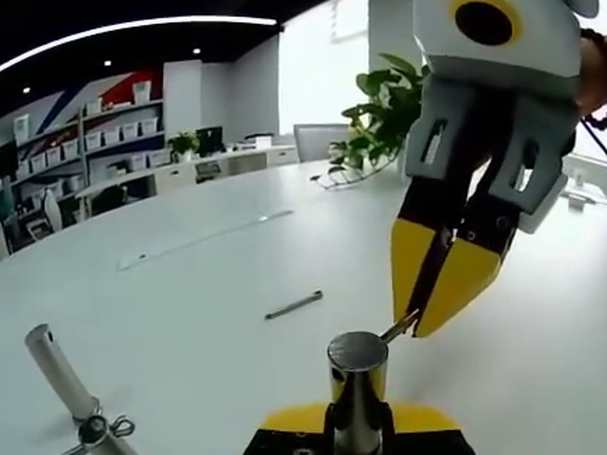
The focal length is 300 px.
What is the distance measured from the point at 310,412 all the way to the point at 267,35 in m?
5.30

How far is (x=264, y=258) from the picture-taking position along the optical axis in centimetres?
32.4

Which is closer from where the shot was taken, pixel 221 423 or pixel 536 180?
pixel 536 180

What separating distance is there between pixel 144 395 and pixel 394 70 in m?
0.80

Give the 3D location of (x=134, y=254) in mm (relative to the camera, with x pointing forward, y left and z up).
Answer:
(387, 252, -30)

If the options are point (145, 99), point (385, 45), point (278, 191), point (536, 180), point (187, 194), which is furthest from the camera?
point (145, 99)

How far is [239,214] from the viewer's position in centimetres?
51.7

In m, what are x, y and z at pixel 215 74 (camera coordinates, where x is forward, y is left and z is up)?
(5.107, 1.806, 3.027)

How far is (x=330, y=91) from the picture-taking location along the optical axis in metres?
3.39

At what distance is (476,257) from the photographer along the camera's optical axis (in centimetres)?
10.1

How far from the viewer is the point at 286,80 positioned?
13.159 ft

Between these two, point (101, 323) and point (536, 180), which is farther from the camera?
point (101, 323)

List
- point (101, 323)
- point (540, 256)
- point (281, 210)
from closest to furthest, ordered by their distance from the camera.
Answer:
point (101, 323)
point (540, 256)
point (281, 210)

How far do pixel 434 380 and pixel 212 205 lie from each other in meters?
0.56

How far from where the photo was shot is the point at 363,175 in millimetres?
809

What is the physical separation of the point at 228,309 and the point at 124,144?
5.15 m

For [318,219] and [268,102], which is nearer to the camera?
[318,219]

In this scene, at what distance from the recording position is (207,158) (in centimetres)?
310.4

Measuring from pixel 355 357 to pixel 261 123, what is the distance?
500.4 centimetres

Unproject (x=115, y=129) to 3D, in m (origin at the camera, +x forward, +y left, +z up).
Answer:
(3.969, 3.134, 1.714)

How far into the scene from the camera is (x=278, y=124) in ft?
14.36

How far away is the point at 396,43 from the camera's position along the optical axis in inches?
92.81

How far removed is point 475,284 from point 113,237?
0.59 m
